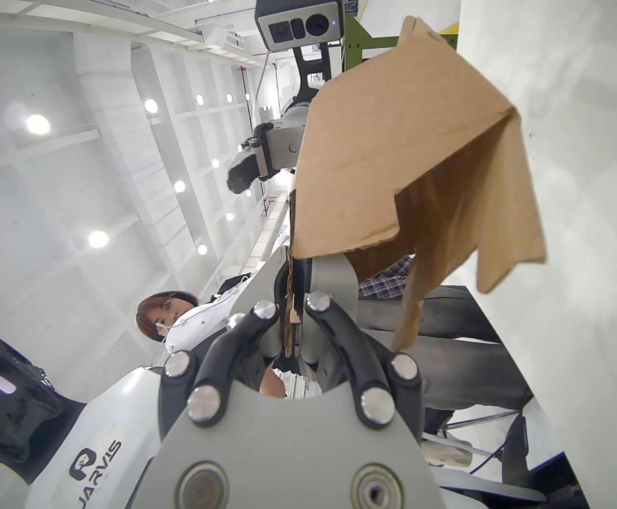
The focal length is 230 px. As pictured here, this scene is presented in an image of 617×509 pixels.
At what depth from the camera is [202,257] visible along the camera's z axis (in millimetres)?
5175

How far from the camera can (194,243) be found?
16.168 feet

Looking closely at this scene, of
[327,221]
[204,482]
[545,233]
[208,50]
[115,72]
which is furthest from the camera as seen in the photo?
[208,50]

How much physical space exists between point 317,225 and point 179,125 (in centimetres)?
564.4

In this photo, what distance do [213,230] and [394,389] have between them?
5.805 metres

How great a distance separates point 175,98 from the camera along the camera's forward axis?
174.40 inches

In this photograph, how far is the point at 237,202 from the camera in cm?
625.8

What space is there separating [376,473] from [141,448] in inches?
13.88

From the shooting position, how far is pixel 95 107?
3309 millimetres

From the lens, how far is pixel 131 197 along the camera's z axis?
389.7 centimetres

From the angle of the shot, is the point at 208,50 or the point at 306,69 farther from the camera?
the point at 208,50

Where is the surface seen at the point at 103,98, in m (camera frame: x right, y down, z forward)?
(-3.075, -2.190, 3.332)

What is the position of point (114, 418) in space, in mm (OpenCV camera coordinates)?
(-249, 237, 277)

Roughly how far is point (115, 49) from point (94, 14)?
27.45 inches

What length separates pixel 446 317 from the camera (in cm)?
66.4

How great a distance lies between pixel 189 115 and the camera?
474.9 centimetres

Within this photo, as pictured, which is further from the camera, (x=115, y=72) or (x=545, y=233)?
(x=115, y=72)

